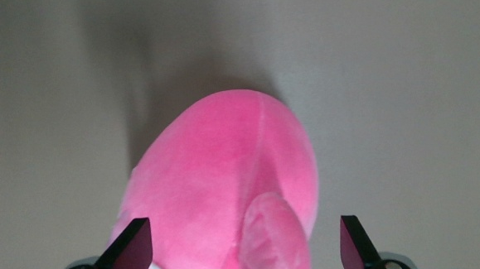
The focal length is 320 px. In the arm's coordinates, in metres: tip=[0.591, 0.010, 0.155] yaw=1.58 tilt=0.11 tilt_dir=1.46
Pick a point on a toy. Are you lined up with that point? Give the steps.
Toy: pixel (220, 188)
Spot straight below the gripper: (246, 222)
Offset right in the image ≈ -0.013 m
Offset up in the image ≈ 0.011 m
Image right, in the arm's axes = (cos(yaw), sin(yaw)) = (cos(1.58), sin(1.58)) = (-0.009, 1.000)
Image up, in the arm's axes = (-sin(yaw), cos(yaw)) = (-1.000, -0.009)
Move = offset right · image right + offset up · image up = -0.013 · (-0.009, 1.000) + 0.011 · (-1.000, -0.009) = (-0.011, -0.013) m
New position = tip + move = (0.591, 0.010) + (-0.011, -0.013) = (0.580, -0.003) m
Length of the move = √((-0.011)² + (-0.013)²) = 0.017 m
Lined up (within 0.02 m)? 0.017 < 0.02, so yes
